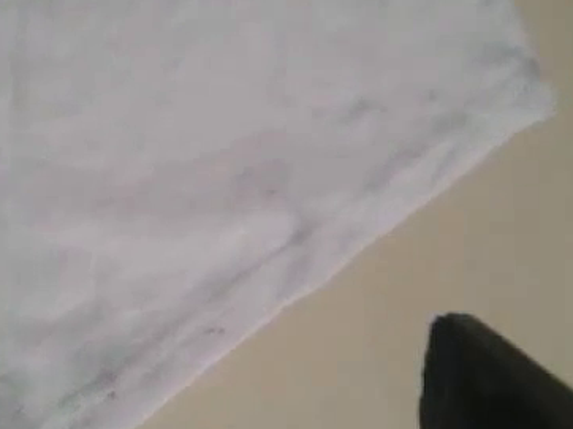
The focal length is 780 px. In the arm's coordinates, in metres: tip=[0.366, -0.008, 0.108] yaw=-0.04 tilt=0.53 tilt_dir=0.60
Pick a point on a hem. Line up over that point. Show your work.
Hem: pixel (227, 333)
Spot straight below the gripper: (13, 231)
Error right in the image ~ 0.076 m
Error up in the image ~ -0.040 m
Image right, in the arm's axes = (cos(yaw), sin(yaw)) = (cos(-0.04), sin(-0.04)) = (0.999, -0.040)
Image up, in the arm's axes = (-sin(yaw), cos(yaw)) = (0.040, 0.999)
Move = error right * image right + error up * image up = 0.076 * (0.999, -0.040) + (-0.040) * (0.040, 0.999) = (0.074, -0.043) m
Target = tip + move = (0.366, -0.008) + (0.074, -0.043) = (0.440, -0.051) m
Length of the move = sqrt(0.074**2 + (-0.043)**2) = 0.086 m
Lined up before moving (within 0.02 m)? 0.086 >= 0.02, so no
